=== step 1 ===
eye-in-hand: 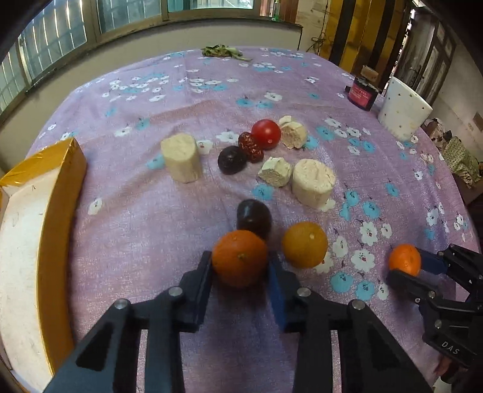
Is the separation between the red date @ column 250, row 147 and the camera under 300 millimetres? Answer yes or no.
yes

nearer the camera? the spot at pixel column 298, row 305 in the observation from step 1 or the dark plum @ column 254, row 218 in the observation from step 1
spot at pixel column 298, row 305 in the observation from step 1

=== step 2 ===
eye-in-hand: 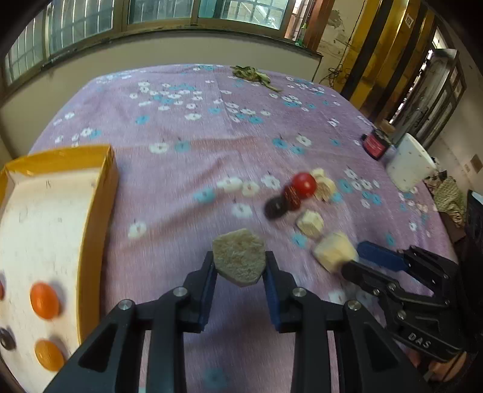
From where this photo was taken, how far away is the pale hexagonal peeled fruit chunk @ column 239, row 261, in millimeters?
98

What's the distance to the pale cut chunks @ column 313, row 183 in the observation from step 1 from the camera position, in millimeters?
133

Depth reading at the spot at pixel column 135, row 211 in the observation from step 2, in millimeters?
163

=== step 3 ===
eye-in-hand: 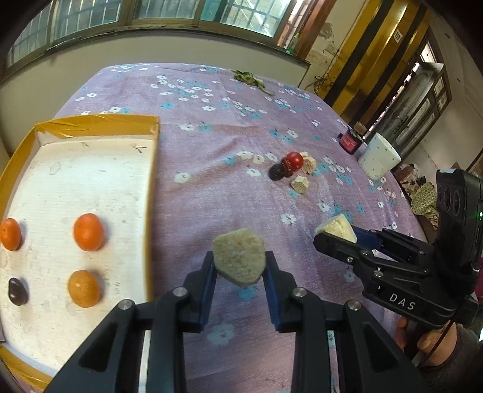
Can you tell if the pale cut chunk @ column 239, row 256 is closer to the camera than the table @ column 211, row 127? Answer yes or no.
yes

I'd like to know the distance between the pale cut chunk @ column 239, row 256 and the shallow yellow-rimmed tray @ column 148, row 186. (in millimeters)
107

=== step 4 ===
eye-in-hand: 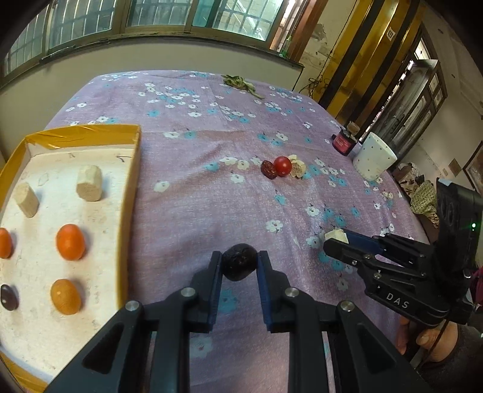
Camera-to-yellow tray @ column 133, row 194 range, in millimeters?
177

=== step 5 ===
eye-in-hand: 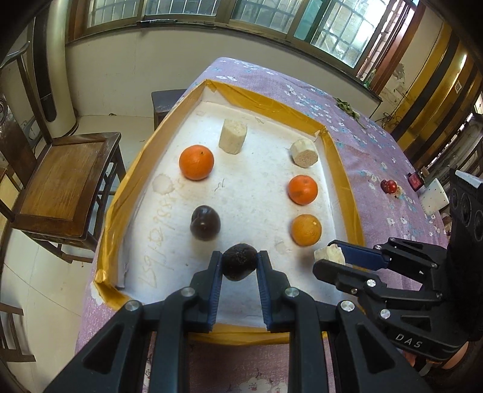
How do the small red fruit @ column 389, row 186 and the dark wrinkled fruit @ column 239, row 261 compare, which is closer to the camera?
dark wrinkled fruit

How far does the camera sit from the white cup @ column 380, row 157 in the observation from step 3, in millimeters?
353

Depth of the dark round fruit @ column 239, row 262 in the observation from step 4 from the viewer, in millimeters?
115

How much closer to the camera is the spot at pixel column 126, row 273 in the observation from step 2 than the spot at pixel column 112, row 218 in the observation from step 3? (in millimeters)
31

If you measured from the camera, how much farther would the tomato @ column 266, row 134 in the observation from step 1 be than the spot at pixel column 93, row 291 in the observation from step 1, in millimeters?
58

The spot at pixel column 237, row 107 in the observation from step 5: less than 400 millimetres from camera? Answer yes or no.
yes

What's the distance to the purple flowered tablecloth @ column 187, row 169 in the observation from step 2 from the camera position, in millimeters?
201

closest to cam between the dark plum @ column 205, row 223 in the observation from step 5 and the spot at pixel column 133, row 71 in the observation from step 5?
dark plum @ column 205, row 223 in the observation from step 5

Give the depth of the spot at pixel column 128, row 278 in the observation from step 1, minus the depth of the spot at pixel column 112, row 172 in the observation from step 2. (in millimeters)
-41

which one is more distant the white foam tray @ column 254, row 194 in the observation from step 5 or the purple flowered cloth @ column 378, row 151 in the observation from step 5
purple flowered cloth

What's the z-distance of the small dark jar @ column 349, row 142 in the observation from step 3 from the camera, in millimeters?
416

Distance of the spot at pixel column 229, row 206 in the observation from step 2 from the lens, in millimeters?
184

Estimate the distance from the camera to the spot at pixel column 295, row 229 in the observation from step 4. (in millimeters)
229

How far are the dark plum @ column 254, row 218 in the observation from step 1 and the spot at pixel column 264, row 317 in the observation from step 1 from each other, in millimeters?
68

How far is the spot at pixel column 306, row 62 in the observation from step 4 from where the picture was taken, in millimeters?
1060

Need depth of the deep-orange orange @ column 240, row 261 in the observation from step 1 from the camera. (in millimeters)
102

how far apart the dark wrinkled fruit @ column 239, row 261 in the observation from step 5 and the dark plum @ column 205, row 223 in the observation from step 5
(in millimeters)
45

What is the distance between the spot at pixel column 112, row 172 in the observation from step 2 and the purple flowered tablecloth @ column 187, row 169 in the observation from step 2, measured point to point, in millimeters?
85

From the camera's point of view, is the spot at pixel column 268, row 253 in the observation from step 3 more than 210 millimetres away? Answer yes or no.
no

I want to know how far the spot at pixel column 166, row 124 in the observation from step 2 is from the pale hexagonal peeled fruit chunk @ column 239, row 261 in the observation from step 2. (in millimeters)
237

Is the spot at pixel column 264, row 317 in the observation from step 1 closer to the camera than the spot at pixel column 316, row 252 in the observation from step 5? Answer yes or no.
yes

